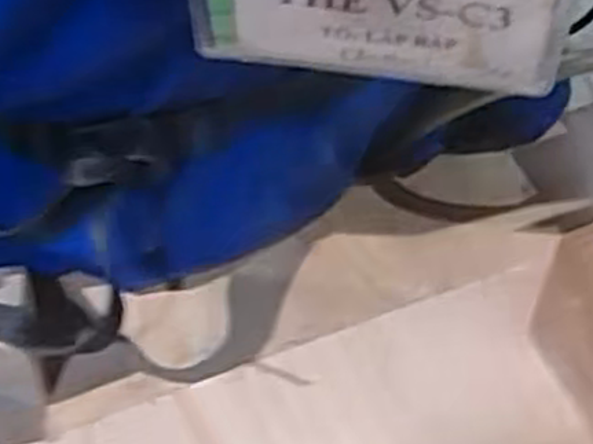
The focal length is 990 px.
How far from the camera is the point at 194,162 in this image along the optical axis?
39.2cm

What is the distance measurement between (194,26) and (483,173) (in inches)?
8.99

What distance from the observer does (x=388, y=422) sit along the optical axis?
0.371m

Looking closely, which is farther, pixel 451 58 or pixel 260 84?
pixel 260 84

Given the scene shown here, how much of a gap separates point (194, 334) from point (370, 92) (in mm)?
122

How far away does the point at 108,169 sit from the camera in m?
0.356

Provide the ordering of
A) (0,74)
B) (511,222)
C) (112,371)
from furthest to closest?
(511,222) → (112,371) → (0,74)

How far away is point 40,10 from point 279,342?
181mm

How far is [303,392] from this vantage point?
378 millimetres

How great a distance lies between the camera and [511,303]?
1.329ft

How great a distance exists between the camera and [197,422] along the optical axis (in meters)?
0.374

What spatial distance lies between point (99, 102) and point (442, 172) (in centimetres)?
19.3

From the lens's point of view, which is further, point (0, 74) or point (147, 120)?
point (147, 120)

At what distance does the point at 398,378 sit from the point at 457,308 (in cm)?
4.2

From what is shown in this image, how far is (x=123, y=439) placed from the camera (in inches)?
14.57

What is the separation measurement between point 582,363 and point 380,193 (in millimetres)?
141

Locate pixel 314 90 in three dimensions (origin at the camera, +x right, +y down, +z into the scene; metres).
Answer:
(0.007, -0.050, 0.374)

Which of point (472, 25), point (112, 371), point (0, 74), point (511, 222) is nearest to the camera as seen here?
point (472, 25)

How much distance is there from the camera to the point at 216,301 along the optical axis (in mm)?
419

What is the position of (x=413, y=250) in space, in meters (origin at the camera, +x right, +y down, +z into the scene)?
(0.052, 0.013, 0.438)

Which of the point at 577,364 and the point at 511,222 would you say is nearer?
the point at 577,364

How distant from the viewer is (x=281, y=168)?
41.1 centimetres

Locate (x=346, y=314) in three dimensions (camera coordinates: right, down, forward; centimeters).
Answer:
(2.1, 3.9, 41.9)
